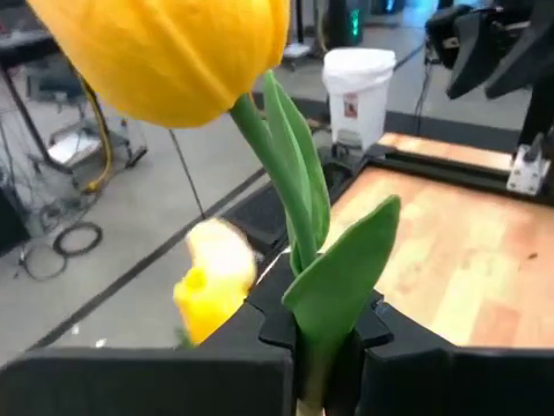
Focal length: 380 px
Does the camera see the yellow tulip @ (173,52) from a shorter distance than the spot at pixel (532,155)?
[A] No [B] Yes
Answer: [B] Yes
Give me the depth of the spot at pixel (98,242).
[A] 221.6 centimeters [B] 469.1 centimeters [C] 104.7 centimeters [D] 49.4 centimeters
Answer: [A] 221.6 centimeters
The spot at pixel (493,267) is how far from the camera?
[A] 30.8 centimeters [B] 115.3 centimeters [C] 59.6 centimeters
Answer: [C] 59.6 centimeters
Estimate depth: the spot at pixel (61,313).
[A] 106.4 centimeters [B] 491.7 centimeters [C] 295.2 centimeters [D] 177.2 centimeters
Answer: [D] 177.2 centimeters
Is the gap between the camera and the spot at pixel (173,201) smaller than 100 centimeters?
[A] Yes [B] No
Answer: [B] No
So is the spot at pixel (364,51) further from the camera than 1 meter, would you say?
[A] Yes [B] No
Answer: [A] Yes
